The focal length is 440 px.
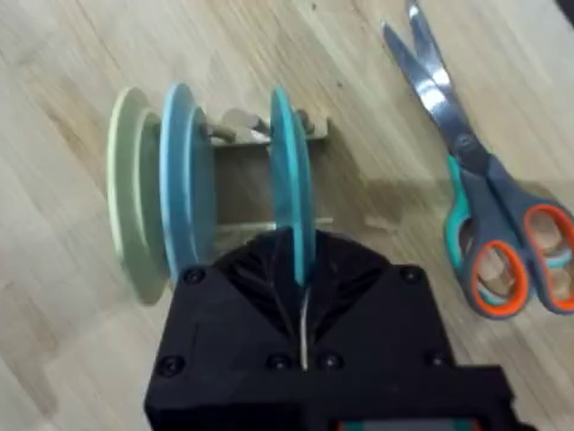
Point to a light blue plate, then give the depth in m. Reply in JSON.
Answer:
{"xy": [182, 168], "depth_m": 0.200}

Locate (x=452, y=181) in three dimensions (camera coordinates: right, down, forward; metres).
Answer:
(0.108, -0.022, 0.281)

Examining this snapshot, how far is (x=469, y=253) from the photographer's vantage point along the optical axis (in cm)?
26.5

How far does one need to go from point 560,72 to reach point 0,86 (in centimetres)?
37.8

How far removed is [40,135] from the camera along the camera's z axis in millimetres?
313

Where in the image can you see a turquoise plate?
[292,162]

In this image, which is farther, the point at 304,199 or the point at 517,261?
the point at 517,261

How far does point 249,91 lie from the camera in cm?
29.4

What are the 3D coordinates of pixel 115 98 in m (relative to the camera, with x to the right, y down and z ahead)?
(-0.118, -0.081, 0.304)

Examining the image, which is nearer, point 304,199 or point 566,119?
point 304,199

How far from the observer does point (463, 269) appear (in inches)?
10.51

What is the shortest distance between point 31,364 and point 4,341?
0.027m

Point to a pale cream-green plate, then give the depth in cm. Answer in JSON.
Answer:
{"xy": [128, 192], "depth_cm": 19.7}

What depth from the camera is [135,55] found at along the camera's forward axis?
0.985ft

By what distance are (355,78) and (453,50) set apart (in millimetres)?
65

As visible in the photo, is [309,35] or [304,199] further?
[309,35]

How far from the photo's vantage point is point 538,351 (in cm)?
28.7

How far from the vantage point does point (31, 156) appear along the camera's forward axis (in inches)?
12.40

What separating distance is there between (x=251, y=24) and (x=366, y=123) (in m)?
0.101

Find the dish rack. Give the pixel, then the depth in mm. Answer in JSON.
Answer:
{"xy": [237, 122], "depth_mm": 291}

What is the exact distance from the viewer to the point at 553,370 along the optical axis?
0.287 metres
